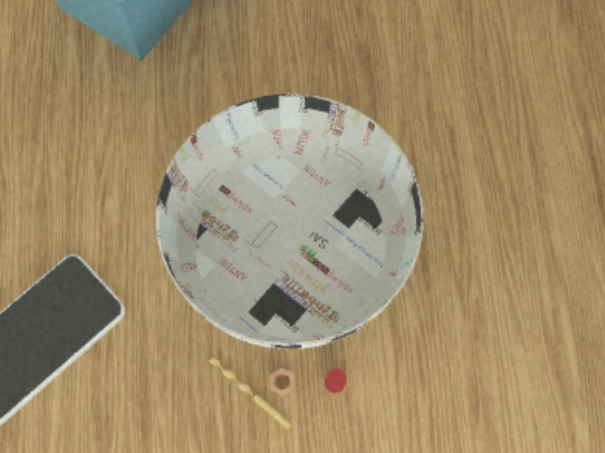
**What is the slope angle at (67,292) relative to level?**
0°

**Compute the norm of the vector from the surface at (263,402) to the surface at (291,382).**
3cm

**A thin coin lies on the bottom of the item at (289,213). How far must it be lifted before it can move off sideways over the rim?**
7cm

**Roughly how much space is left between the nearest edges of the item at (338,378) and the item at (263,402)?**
4cm

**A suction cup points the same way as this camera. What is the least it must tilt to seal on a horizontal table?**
19°

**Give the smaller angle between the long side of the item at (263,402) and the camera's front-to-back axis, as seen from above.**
50°

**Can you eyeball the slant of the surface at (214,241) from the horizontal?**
0°

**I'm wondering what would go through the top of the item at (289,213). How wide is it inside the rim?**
19cm

